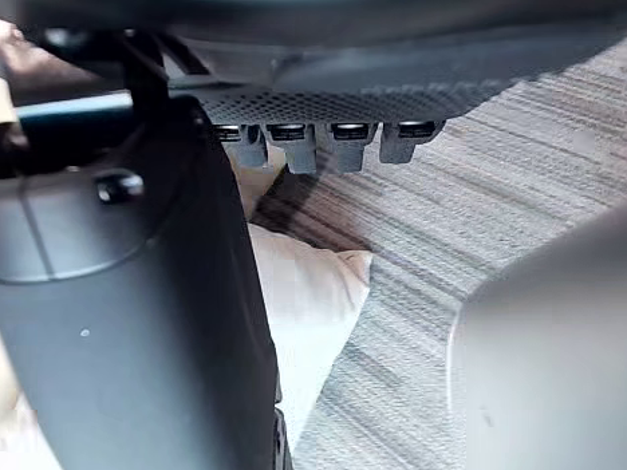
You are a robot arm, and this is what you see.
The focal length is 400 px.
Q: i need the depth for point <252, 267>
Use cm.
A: The range from the camera to point <252, 267> is 8.1 cm.
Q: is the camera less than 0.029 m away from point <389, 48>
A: no
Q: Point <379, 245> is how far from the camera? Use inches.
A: Point <379, 245> has a depth from the camera of 25.9 in.
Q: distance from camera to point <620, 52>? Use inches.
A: The z-distance from the camera to point <620, 52> is 22.5 in.
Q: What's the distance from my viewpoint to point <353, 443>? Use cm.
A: Measured from the camera, point <353, 443> is 62.0 cm away.
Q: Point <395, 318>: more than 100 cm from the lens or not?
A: no
